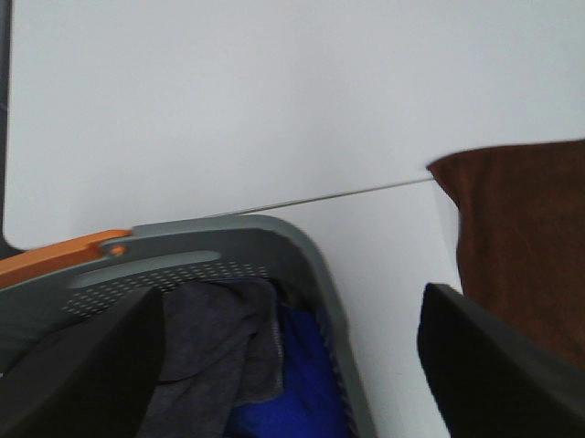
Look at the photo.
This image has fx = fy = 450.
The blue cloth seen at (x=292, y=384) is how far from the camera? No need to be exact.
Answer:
It's about 0.38m away.
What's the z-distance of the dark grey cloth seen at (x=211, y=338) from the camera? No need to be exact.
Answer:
0.38m, roughly.
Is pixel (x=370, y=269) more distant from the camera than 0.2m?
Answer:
yes
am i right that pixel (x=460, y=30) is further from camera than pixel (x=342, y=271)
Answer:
yes
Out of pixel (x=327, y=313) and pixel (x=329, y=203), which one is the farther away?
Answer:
That's pixel (x=329, y=203).
